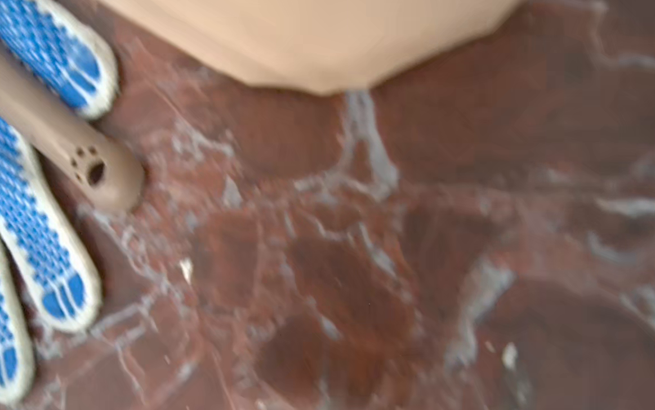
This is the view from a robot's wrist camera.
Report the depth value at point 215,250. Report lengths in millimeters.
~125 millimetres.
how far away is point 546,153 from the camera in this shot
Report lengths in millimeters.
~120 millimetres.
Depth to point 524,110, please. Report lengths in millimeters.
~122 millimetres.
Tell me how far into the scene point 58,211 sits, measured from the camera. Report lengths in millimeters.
~124 millimetres.
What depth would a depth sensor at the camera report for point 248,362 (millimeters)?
~121 millimetres.
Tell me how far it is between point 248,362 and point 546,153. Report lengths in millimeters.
~105 millimetres.
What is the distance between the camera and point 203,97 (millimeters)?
~131 millimetres.
